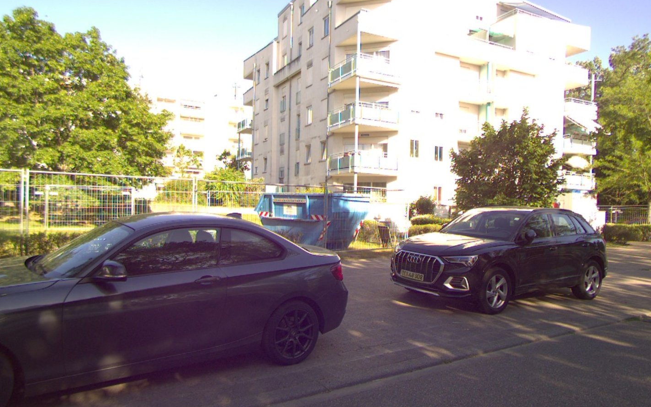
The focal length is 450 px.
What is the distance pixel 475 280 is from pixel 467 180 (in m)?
13.2

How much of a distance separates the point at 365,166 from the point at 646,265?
15.8 meters

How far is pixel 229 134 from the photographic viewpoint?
3117 inches

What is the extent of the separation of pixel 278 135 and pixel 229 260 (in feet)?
116

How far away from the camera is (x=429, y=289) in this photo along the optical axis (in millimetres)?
6890

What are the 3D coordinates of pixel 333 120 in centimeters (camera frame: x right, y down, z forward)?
(47, -505, 2879)

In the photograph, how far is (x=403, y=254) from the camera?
7.35m

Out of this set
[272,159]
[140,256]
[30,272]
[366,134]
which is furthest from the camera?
[272,159]

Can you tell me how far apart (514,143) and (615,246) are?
18.7 feet

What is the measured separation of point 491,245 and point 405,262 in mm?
1317

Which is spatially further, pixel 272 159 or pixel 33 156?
pixel 272 159

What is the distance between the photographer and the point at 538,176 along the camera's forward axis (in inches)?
746

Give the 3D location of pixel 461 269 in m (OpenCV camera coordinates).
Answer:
(1.98, 0.93, 6.66)

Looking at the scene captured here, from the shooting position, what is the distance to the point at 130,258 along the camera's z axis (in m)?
4.93

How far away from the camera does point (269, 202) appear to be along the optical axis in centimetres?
1528

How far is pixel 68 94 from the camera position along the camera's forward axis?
70.5ft

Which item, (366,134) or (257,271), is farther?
(366,134)

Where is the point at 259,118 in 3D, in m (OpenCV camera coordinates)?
(-6.14, -7.52, 41.63)

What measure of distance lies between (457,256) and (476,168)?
1445 cm

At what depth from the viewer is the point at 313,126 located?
32.1 metres

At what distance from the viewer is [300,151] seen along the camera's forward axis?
33709 mm

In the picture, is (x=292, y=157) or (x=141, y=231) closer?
(x=141, y=231)

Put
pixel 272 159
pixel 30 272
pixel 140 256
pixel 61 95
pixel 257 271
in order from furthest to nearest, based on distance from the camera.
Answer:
pixel 272 159
pixel 61 95
pixel 140 256
pixel 257 271
pixel 30 272
